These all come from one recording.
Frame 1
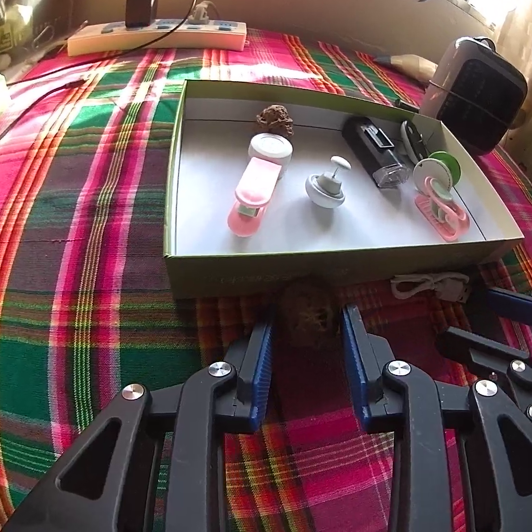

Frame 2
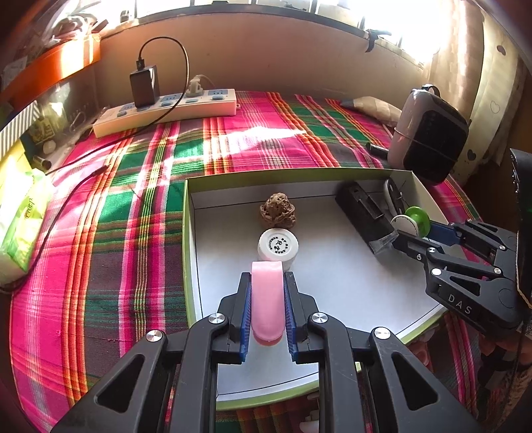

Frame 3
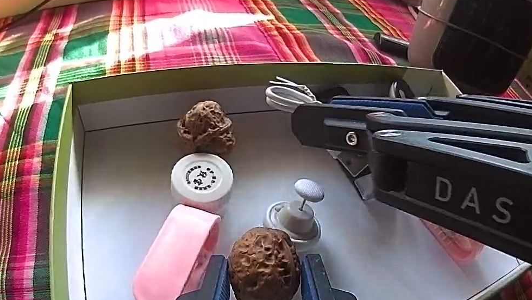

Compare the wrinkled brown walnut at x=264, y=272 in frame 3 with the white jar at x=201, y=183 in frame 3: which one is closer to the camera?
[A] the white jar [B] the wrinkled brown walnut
B

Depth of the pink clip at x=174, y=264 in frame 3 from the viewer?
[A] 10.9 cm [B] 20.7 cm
A

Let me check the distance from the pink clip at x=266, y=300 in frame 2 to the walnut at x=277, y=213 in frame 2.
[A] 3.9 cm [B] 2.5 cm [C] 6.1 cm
C

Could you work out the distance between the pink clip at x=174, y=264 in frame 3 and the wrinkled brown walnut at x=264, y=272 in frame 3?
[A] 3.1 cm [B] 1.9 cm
A

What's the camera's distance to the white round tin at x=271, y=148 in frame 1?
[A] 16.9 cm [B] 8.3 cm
A

